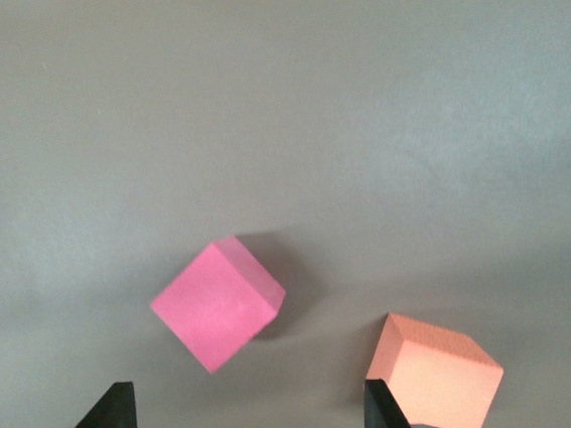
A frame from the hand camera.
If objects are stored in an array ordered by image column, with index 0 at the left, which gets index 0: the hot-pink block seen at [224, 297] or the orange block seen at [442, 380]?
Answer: the hot-pink block
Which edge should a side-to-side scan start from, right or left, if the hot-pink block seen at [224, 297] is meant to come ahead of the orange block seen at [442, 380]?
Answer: left
